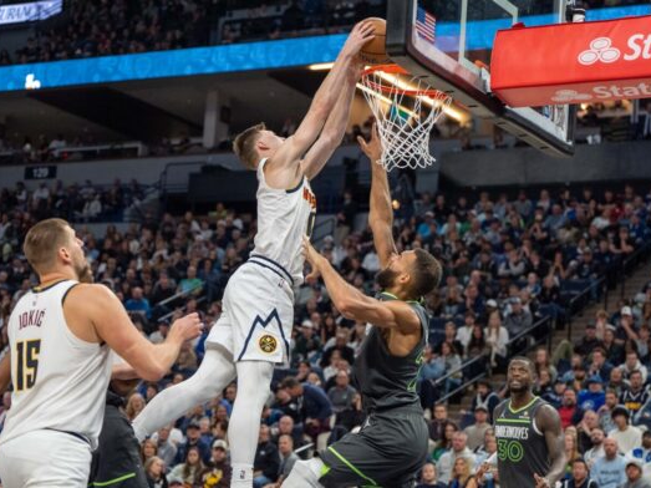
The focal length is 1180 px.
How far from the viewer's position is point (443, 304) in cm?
1957

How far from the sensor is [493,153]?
26296mm

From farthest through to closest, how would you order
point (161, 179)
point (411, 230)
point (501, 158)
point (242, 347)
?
point (161, 179), point (501, 158), point (411, 230), point (242, 347)

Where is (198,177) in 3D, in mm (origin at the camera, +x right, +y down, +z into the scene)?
(-3246, -1703, 30124)

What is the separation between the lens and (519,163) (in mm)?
25836

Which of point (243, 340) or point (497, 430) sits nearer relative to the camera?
point (243, 340)

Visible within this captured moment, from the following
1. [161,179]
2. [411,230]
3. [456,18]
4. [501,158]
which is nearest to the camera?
[456,18]

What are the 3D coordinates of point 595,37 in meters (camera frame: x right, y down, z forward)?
(2.25, -1.71, 9.75)

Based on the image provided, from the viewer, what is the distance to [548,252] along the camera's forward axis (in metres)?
20.4

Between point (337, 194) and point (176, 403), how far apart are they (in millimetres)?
20769

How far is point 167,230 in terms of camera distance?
27.2 m

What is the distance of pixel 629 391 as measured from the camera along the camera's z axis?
1472 cm

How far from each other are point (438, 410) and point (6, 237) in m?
17.6

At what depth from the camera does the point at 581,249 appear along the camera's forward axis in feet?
65.4

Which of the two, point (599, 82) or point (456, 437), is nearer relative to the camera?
point (599, 82)

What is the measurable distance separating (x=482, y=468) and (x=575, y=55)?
3.49m

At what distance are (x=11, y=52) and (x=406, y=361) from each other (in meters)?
30.3

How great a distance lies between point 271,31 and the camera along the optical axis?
29.0 m

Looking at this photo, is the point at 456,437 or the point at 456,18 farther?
the point at 456,437

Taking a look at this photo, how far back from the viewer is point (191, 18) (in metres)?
30.7

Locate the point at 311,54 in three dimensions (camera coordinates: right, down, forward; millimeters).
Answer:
(-319, -4431, 27460)

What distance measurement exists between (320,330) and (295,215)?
12.5 meters

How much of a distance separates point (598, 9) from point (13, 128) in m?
21.1
